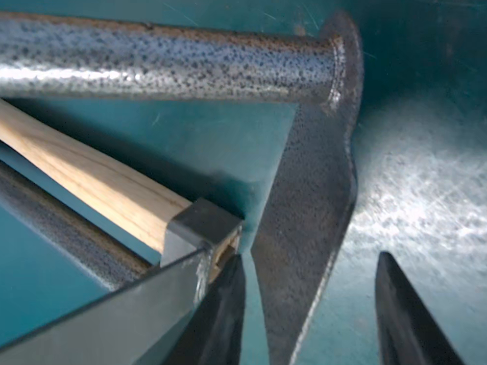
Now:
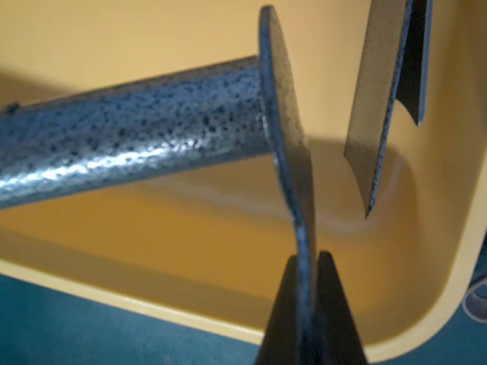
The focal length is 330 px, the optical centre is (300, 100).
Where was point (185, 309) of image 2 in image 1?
out of view
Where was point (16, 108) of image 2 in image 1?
moved
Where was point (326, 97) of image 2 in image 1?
out of view
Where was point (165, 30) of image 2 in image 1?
out of view
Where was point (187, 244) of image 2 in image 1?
out of view
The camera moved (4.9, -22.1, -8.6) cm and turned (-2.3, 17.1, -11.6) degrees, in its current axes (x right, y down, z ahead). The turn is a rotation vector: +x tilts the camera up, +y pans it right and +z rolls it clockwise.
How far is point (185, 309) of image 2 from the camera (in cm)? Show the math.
Match in image 1: out of view, so can't triangulate
Estimated depth: about 14.2 cm
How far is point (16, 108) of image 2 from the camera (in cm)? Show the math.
Match in image 1: it moved, so can't triangulate
Estimated depth: about 8.4 cm
